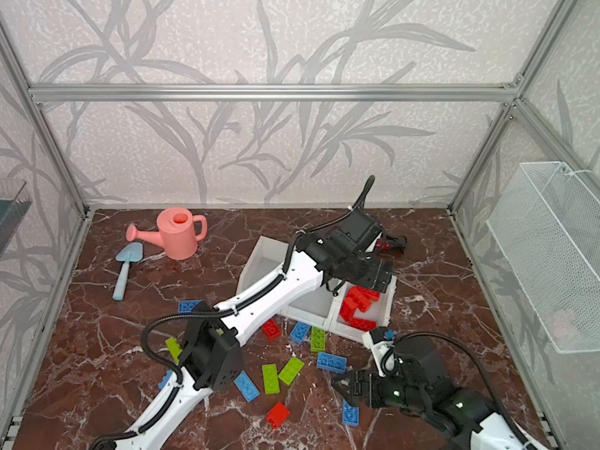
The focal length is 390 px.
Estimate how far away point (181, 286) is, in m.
1.047
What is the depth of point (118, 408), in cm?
84.9
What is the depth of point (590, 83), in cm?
78.7
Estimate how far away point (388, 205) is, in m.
1.271
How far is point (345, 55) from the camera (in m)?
0.918
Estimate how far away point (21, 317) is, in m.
0.972
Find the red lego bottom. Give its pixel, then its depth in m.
(279, 412), 0.817 m
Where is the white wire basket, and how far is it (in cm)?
(594, 286), 63.0 cm
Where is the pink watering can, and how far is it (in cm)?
(180, 232), 102.6 cm
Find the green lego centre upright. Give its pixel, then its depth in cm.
(270, 378), 88.5 cm
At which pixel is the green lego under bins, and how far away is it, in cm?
(318, 334), 93.9 cm
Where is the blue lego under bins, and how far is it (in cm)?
(298, 332), 94.2 cm
